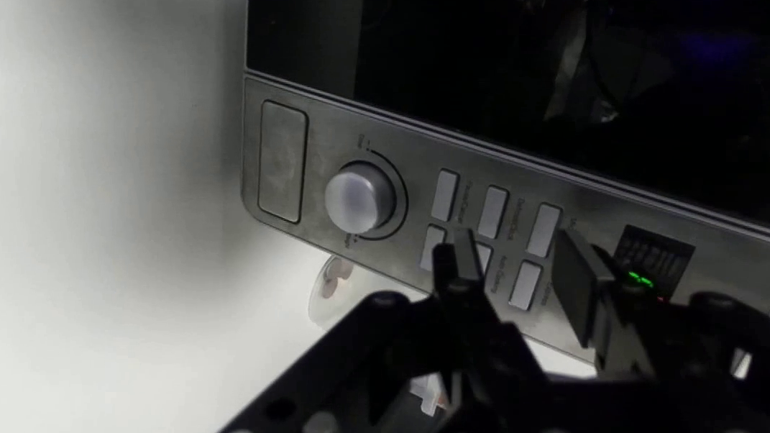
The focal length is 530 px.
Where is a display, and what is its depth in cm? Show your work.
Pixel: (654, 260)
Opposite edges: (619, 241), (683, 273)
Size in pixels = sqrt((683 - 619)^2 + (273 - 241)^2) = 72 px
True size: about 2.5 cm
Distance from the camera = focal length * true size / size in pixels = 530 * 2.5 / 72 = 18.4 cm
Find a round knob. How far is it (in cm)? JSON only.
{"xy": [360, 197], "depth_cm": 22.9}
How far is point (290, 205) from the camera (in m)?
0.263
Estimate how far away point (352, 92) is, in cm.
22.5
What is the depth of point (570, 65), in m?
0.183
